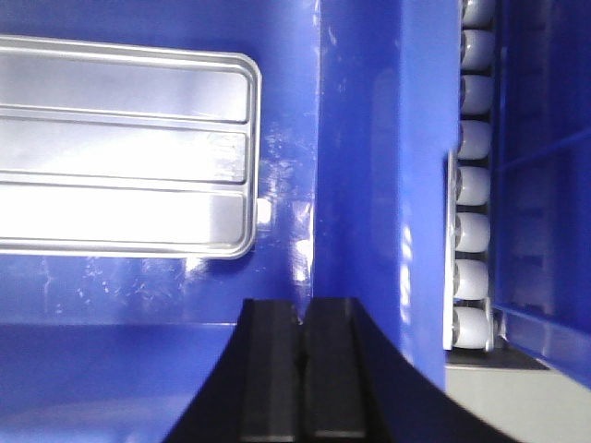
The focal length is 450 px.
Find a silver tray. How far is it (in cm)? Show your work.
Location: (130, 147)
Edge pixels: (124, 255), (131, 46)
Size in pixels = sqrt((131 - 124)^2 + (255 - 46)^2) = 209 px
Physical size: about 14.8 cm
Depth = focal length * physical size / size in pixels = 450 * 14.8 / 209 = 31.9 cm
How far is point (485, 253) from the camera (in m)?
0.346
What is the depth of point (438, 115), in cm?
17.9
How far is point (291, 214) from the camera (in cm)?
32.9
